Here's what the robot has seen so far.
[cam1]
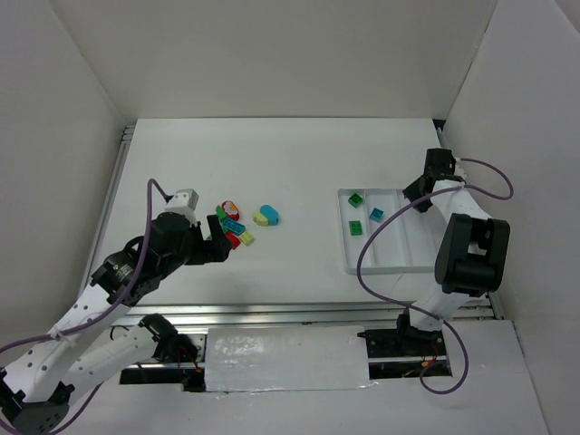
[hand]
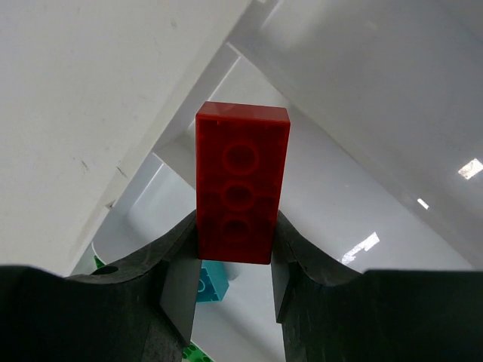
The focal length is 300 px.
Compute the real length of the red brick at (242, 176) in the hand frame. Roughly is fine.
7 centimetres.
